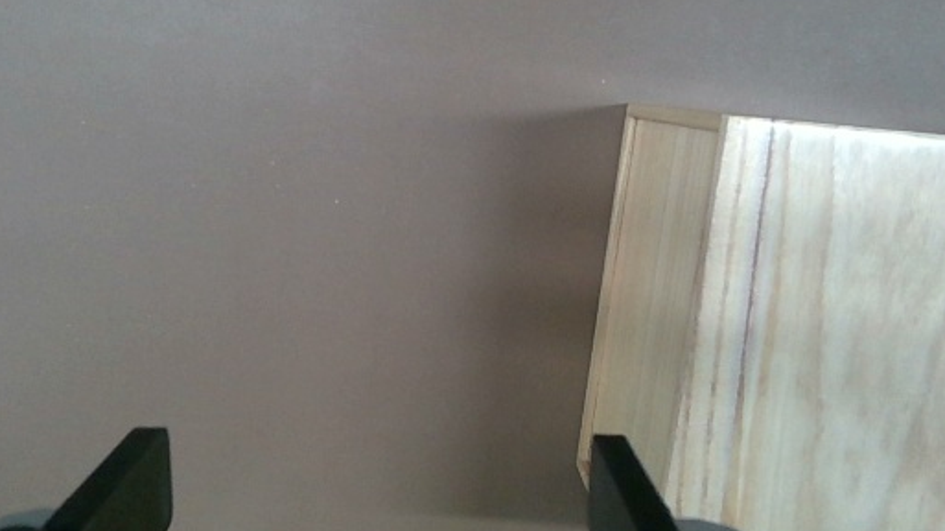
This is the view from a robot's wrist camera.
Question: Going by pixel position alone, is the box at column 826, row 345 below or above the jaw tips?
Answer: In the camera image, the box at column 826, row 345 is above the jaw tips.

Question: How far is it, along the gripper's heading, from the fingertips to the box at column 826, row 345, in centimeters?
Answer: It's 28.0 centimeters.

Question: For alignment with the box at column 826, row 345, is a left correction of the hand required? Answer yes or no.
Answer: No.

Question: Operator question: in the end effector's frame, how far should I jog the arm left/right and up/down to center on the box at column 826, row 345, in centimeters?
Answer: The gripper should go 26.2 centimeters right and 5.1 centimeters down.

